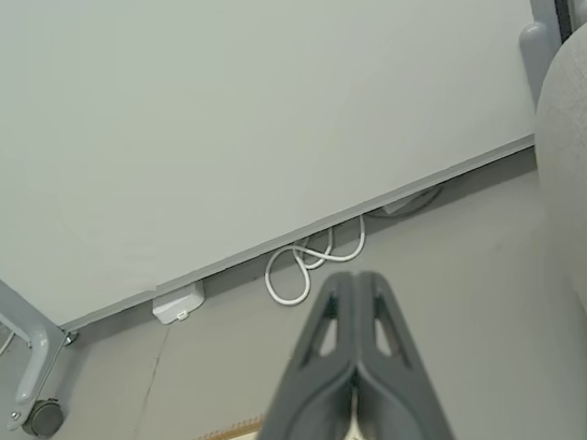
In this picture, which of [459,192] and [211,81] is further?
[459,192]

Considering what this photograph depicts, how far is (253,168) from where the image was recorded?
2.674ft

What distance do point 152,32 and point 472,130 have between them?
457 millimetres

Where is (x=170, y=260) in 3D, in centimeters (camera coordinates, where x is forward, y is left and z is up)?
(92.5, 20.8, -7.1)

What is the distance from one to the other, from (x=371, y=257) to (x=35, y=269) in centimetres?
56.8

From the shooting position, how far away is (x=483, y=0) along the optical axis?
66.5 cm

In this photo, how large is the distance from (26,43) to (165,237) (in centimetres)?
33.2

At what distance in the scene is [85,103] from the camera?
763 millimetres

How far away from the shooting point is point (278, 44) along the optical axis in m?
0.71

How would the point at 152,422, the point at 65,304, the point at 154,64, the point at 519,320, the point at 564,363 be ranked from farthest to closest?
the point at 65,304
the point at 152,422
the point at 154,64
the point at 519,320
the point at 564,363

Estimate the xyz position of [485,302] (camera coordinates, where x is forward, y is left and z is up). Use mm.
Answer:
(678, -257, -111)

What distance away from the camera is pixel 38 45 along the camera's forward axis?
2.360 feet

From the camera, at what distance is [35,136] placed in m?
0.79

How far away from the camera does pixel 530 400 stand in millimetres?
545

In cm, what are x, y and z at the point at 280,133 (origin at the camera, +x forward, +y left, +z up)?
(78.2, 1.8, 12.4)

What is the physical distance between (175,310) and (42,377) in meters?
0.25

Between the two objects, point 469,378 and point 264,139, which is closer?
point 469,378

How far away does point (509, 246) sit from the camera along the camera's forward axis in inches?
28.79

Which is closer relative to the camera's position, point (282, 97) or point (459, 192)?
point (282, 97)

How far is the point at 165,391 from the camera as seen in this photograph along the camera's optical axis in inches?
33.70

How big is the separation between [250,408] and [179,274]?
29.9 centimetres

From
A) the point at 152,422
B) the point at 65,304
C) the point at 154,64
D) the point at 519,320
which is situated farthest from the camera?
the point at 65,304

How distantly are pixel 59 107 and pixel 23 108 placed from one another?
49 mm
